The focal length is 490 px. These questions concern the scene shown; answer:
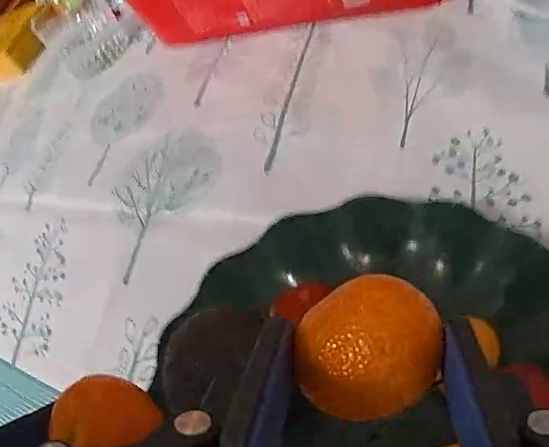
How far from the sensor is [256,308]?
0.850 ft

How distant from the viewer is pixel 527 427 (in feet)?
0.24

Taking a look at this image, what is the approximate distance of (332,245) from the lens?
25.5 centimetres

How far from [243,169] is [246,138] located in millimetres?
28

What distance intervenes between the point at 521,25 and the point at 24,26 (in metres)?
0.60

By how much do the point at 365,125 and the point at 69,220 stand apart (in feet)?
0.83

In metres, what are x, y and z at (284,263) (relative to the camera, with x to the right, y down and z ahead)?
(0.005, 0.021, 0.261)

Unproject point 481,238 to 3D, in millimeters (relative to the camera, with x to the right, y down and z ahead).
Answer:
(100, 8, 219)

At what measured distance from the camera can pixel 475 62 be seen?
0.984ft

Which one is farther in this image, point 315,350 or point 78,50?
point 78,50

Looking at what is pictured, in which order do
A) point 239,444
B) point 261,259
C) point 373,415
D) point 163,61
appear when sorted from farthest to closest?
point 163,61
point 261,259
point 373,415
point 239,444

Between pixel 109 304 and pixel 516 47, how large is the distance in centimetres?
33.9

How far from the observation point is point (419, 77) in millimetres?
312

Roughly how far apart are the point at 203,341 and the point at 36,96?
454 mm

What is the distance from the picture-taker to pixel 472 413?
0.273 feet

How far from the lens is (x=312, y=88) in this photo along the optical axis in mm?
346

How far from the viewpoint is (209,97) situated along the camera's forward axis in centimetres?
38.6

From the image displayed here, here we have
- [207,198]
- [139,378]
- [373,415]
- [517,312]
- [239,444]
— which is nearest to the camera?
[239,444]

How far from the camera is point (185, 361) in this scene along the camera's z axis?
21.5 centimetres

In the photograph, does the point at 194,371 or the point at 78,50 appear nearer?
the point at 194,371

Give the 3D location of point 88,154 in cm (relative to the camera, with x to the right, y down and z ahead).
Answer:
(-17.3, -6.0, 41.7)

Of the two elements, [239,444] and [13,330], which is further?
[13,330]

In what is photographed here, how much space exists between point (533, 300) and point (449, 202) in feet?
0.21
